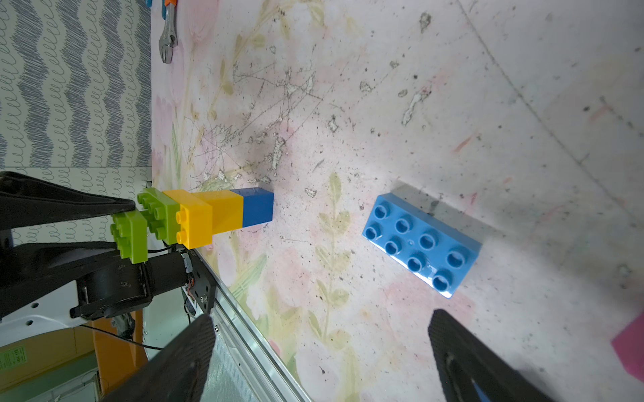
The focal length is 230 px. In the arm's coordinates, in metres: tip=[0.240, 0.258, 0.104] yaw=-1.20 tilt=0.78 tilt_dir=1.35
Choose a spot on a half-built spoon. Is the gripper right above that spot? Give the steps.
Half-built spoon: pixel (223, 212)
Spot straight below the gripper: (400, 264)
Gap right in the image ≈ -0.146 m
Gap up in the image ≈ 0.029 m
Image right, in the arm's axes = (cos(yaw), sin(yaw)) = (cos(-1.20), sin(-1.20)) = (0.362, -0.932)
Image up, in the arm's axes = (-sin(yaw), cos(yaw)) = (0.932, 0.362)
Move = gap right × image right + gap up × image up = -0.146 × (0.362, -0.932) + 0.029 × (0.932, 0.362) = (-0.026, 0.147) m
Target = tip + move = (0.240, 0.258) + (-0.026, 0.147) = (0.214, 0.405) m
Distance to move = √((-0.026)² + 0.147²) = 0.149 m
Lined up (within 0.02 m)? 0.149 ≥ 0.02, so no
